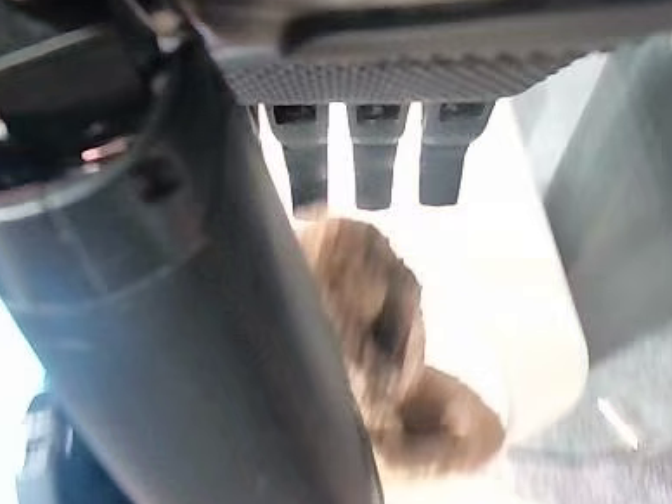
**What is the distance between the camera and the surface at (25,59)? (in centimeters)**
4.8cm

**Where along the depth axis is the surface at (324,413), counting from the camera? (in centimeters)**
7.7cm

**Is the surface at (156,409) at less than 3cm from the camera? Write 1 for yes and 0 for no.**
0

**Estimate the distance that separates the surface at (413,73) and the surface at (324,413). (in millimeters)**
52mm

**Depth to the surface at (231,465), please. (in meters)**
0.070m

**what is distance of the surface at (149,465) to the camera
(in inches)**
2.7in

